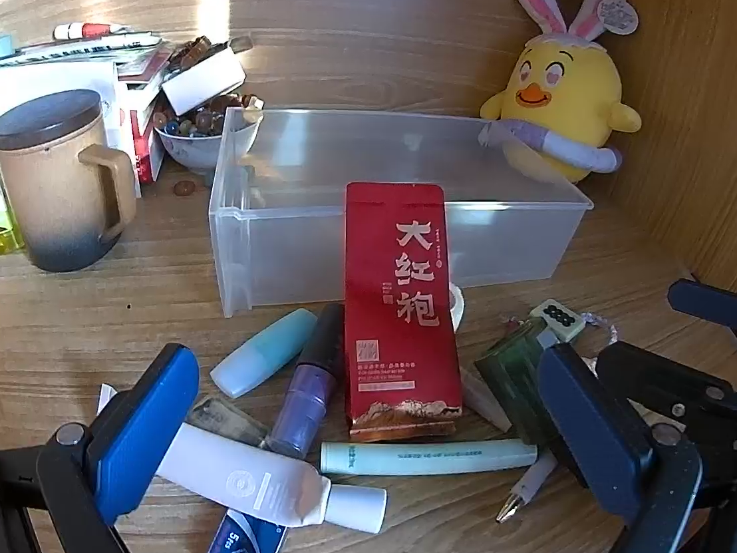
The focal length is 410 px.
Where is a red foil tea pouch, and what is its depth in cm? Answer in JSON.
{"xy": [400, 307], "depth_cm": 19.1}
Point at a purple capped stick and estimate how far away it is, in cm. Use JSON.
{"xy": [309, 394], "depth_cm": 18.2}
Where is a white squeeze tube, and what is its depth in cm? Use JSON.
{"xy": [263, 487], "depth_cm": 14.3}
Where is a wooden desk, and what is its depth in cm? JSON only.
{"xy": [36, 334], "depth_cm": 19.5}
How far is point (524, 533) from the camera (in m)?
0.144
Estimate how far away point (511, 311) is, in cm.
27.2
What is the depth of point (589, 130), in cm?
35.2
